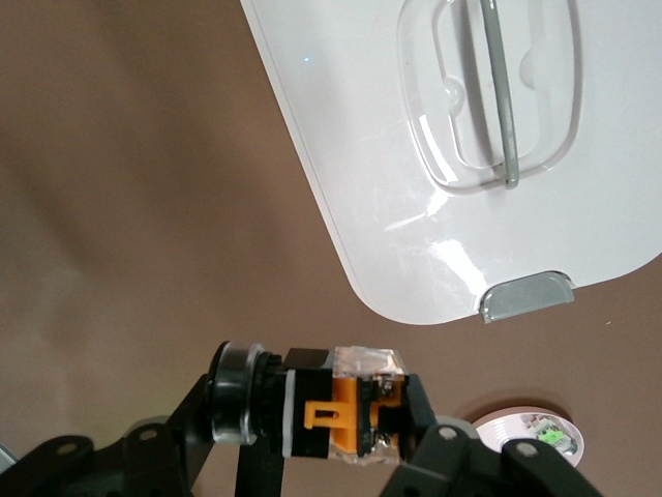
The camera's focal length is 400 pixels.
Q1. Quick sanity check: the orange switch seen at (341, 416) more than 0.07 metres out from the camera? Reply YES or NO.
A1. YES

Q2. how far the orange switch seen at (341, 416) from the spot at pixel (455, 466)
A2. 0.039 metres

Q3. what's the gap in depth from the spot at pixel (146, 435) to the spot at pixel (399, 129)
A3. 0.130 metres

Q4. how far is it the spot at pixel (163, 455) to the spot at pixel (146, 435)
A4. 0.013 metres

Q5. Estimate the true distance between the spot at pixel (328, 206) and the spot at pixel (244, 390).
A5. 0.156 metres

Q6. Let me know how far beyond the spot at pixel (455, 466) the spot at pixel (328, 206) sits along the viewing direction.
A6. 0.167 metres

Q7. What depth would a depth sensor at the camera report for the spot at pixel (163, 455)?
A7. 0.101 metres

